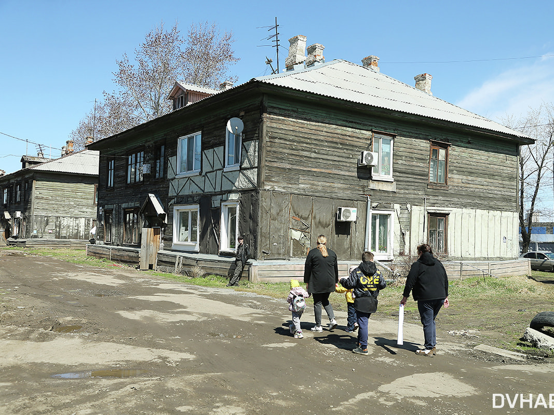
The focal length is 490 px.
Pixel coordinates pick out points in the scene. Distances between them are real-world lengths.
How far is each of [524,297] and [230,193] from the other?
1089 centimetres

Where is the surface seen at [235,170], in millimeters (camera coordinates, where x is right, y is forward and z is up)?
(-1552, 18721, 1389)

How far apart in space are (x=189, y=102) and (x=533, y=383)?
70.1 feet

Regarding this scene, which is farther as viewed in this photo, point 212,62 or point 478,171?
point 212,62

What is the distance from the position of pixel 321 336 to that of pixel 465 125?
16.4 m

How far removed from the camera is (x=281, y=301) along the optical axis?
506 inches

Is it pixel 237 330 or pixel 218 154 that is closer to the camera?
pixel 237 330

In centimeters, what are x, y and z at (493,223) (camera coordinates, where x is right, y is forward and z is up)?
(1055, 2371, -77)

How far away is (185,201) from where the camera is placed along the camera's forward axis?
21977 millimetres

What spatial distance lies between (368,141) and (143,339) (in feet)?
46.2

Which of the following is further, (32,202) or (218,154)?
(32,202)

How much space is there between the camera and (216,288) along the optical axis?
50.5 ft

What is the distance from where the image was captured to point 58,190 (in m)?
43.1

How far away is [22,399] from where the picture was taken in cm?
516

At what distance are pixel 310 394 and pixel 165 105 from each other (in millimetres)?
36627

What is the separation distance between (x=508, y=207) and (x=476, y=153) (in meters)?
3.46

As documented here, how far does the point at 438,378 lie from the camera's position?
6259 mm

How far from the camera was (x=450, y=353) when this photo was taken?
25.7 feet

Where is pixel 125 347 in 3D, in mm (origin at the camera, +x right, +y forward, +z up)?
(-2281, 7502, -2113)

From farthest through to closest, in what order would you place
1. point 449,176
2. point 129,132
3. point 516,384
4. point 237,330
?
1. point 129,132
2. point 449,176
3. point 237,330
4. point 516,384

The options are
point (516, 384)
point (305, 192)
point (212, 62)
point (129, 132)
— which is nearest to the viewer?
point (516, 384)

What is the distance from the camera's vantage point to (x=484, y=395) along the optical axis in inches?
220

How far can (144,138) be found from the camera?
26.2 metres
